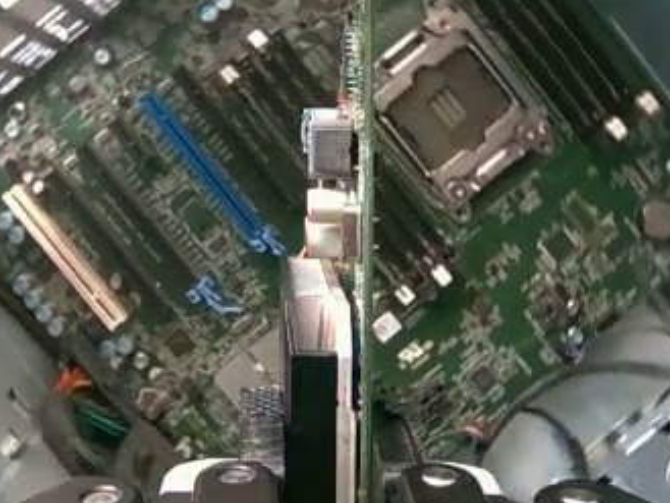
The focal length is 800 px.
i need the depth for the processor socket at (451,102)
40.9 cm
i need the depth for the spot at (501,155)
41.2 cm
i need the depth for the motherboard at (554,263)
42.6 cm
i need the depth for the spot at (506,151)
41.2 cm
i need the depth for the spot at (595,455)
45.2 cm
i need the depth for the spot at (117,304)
39.9 cm
